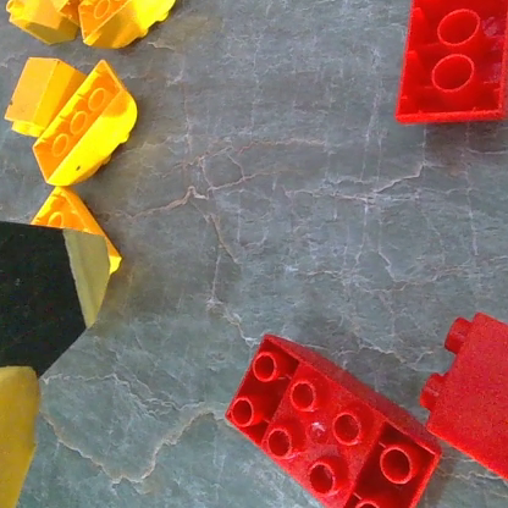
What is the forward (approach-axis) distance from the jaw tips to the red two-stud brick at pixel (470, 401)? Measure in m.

Around 0.012 m to go.

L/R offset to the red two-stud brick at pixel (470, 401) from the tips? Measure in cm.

About 4.5 cm to the right, I think.

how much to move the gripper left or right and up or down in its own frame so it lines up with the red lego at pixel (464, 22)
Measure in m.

Move 0.059 m to the right and 0.060 m up.

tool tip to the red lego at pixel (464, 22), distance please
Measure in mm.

My estimate: 126 mm.

